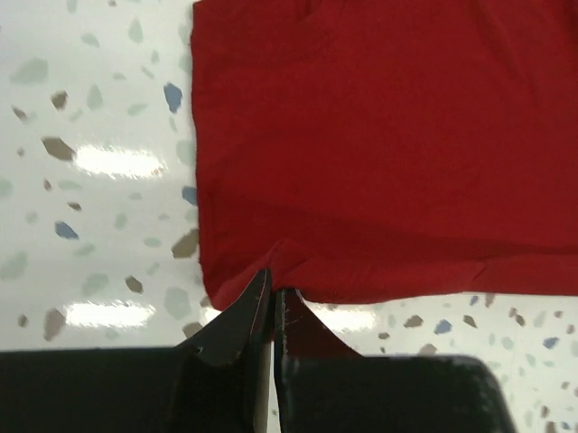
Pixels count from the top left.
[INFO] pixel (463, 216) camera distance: 320 mm
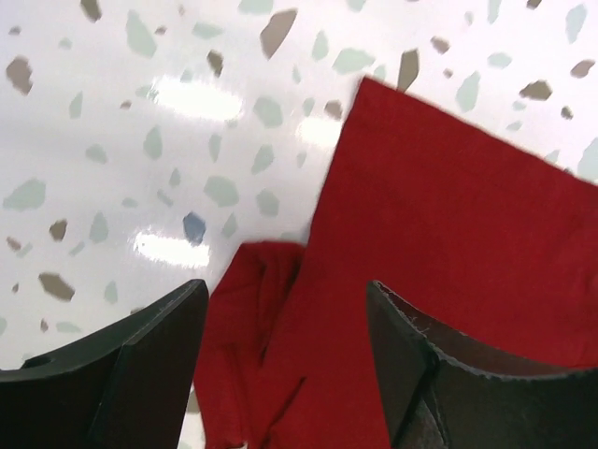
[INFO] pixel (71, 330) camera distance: 212 mm
